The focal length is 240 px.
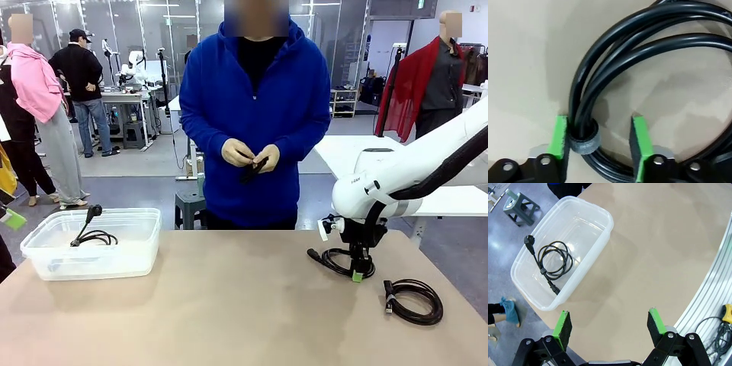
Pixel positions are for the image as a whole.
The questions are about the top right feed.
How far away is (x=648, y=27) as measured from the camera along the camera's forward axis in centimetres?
11.3

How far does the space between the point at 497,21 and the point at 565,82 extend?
0.054 metres

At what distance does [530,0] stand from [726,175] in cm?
16.3

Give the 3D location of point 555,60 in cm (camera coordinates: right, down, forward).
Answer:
(-3.1, -1.8, 13.2)

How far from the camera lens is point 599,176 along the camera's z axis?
0.588 ft

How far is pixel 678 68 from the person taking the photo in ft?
0.446

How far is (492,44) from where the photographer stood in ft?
0.416

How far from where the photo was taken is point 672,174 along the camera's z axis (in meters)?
0.100

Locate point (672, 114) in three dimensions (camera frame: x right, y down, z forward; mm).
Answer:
(41, 16, 152)

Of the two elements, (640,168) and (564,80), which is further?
(564,80)

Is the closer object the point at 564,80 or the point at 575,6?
the point at 575,6

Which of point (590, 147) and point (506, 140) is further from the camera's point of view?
point (506, 140)

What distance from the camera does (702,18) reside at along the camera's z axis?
0.362 feet

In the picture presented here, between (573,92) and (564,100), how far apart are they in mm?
22

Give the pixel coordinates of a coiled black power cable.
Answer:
(670, 39)

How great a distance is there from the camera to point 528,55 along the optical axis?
0.429 ft

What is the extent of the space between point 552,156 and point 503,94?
0.209 ft

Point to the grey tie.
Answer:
[581, 142]

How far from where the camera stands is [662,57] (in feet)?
0.436
